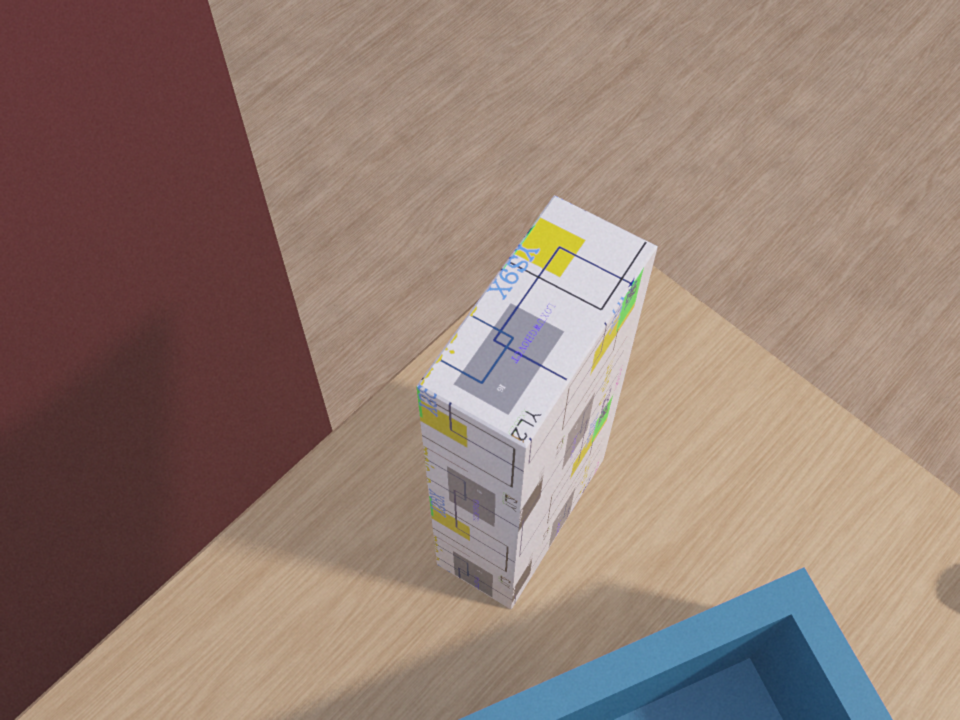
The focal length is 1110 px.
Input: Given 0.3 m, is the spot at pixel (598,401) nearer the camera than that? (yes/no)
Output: no
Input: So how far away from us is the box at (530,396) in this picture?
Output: 0.33 m
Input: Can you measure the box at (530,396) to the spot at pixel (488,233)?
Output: 1.33 m
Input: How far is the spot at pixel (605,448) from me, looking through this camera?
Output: 0.51 m
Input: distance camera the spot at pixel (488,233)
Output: 1.65 m
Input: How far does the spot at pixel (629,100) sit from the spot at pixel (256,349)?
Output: 0.87 m
